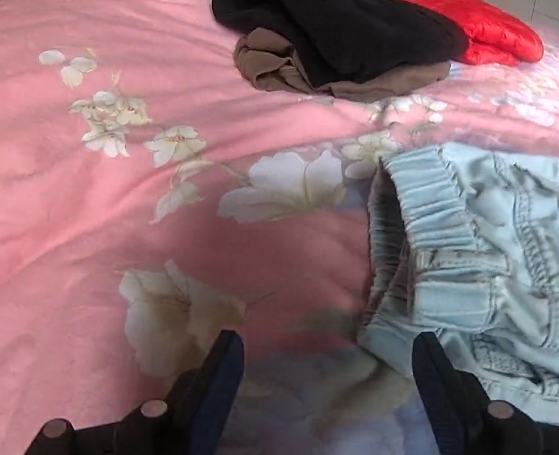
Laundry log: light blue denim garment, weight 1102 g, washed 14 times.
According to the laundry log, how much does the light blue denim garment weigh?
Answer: The log lists its weight as 1102 g.
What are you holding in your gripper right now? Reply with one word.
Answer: Nothing
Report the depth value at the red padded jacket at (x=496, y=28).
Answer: Looks like 40.9cm.
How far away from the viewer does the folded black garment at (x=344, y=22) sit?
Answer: Somewhere near 32.2cm.
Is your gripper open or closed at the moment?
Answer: My gripper is open, with its two fingers spread apart.
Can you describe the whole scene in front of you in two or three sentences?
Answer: I'm looking down at a pink bedspread printed with pale flowers. A light blue denim garment with a gathered waistband lies on the right, and black, brown and red clothing is piled near the top. The two dark fingers of my gripper show at the bottom edge.
